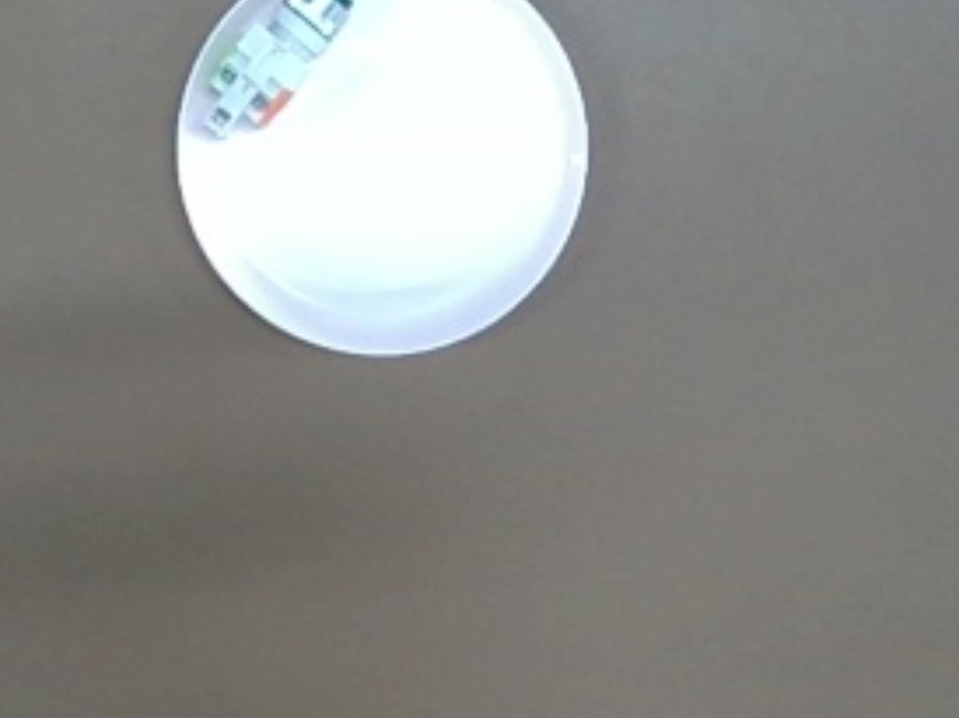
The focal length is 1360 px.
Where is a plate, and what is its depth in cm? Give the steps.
Pixel: (397, 208)
Opposite edges: (238, 3), (527, 293)
Span in the image = sqrt((527 - 238)**2 + (293 - 3)**2) = 409 px
Real span ~ 18.4 cm
Distance from the camera = focal length * real span / span in the image = 1360 * 18.4 / 409 = 61.2 cm
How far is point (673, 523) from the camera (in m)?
0.648
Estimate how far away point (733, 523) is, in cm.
64.7
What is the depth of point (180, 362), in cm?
64.4
